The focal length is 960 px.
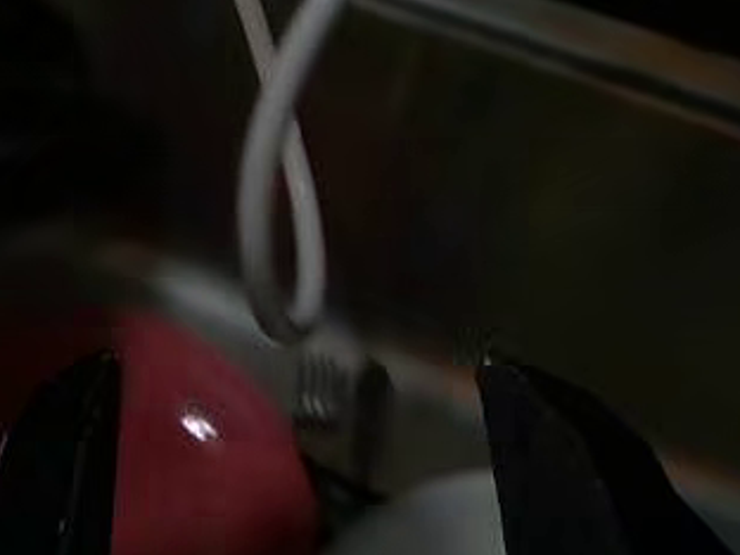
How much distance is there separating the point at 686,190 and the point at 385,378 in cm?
16.1

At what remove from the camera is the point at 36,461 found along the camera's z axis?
0.079 metres

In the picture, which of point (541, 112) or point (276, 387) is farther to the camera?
point (276, 387)

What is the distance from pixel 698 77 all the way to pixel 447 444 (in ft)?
0.636

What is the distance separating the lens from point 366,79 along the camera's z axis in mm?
394

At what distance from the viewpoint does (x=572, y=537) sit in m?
0.089

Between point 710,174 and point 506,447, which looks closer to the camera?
point 506,447

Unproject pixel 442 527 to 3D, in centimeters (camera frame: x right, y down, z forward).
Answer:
(2.8, 10.1, 40.0)

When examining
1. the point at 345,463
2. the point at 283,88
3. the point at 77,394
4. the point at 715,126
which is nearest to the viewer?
the point at 77,394

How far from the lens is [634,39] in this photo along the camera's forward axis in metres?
0.386

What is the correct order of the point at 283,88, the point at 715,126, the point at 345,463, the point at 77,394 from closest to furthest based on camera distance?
the point at 77,394
the point at 283,88
the point at 715,126
the point at 345,463

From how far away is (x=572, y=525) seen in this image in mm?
89

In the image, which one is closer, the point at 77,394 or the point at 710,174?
the point at 77,394

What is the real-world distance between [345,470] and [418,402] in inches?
2.12

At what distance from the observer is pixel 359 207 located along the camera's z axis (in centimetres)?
43.2

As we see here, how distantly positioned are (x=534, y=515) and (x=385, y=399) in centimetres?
36.8

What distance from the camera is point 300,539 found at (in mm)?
392

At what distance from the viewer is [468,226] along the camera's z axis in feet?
1.398

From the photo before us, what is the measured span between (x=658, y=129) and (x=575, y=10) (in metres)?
0.056

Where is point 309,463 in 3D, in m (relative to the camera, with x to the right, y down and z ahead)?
(-0.028, 0.083, 0.434)

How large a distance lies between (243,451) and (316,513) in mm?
40

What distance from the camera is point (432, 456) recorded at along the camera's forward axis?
45.5 centimetres

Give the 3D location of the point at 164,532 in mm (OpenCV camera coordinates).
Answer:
(-83, 102, 380)
